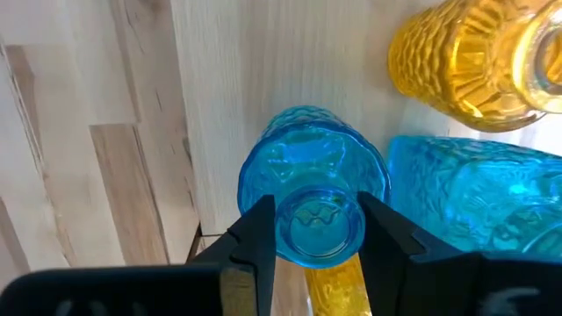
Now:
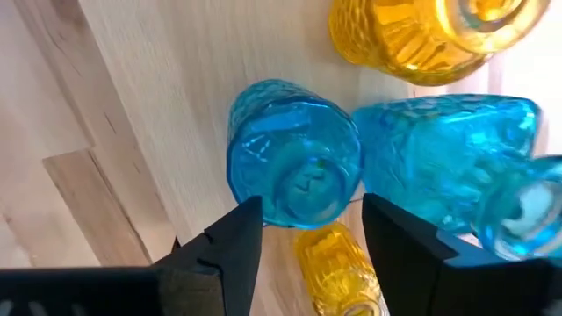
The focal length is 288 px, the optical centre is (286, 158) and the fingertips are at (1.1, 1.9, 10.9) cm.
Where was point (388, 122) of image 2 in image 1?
[435, 156]
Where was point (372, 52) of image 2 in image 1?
[435, 89]
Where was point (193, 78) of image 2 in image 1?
[253, 79]
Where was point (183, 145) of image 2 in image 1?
[228, 138]
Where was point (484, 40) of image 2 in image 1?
[549, 101]
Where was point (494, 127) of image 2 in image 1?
[537, 181]
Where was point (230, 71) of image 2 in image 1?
[288, 79]
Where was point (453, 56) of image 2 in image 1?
[507, 107]
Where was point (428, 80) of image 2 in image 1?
[479, 125]
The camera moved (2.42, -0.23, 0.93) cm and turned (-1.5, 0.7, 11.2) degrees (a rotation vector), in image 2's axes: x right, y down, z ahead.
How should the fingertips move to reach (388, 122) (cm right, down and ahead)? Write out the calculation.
Match in image 1: (435, 156)
Lens distortion: small
Corrected for the turn = (435, 156) rotated by (1.5, -0.7, -11.2) degrees = (427, 120)
Shift in x = 427 - 388 = 39 px
Pixels from centre = 427 - 286 = 141 px
Depth = (focal length · move right - pixels from centre · move ahead) / shift = (288 · 2.42 - 141 · 0.93) / 39 = (696.96 - 131.13) / 39 = 565.83 / 39 = 14.5 cm
Right of the camera = (x - centre x) · depth / focal length = (388 - 286) · 14.5 / 288 = 5.1 cm
Down from the camera = (y - centre y) · depth / focal length = (122 - 158) · 14.5 / 288 = -1.8 cm
Offset = (right, down, depth) - fingertips = (5.1, -1.8, 14.5) - (1.1, 1.9, 10.9) = (4.0, -3.7, 3.6) cm
Between the fingers? no
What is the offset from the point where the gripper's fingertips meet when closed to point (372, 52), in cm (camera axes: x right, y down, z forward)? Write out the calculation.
Match in image 1: (435, 89)
Lens distortion: small
Corrected for the turn = (435, 89) rotated by (1.5, -0.7, -11.2) degrees = (415, 54)
Shift in x = 415 - 372 = 43 px
Pixels from centre = 415 - 286 = 129 px
Depth = (focal length · move right - pixels from centre · move ahead) / shift = (288 · 2.42 - 129 · 0.93) / 43 = (696.96 - 119.97) / 43 = 576.99 / 43 = 13.4 cm
Right of the camera = (x - centre x) · depth / focal length = (372 - 286) · 13.4 / 288 = 4.0 cm
Down from the camera = (y - centre y) · depth / focal length = (52 - 158) · 13.4 / 288 = -4.9 cm
Offset = (right, down, depth) - fingertips = (4.0, -4.9, 13.4) - (1.1, 1.9, 10.9) = (2.9, -6.8, 2.5) cm
Between the fingers? no
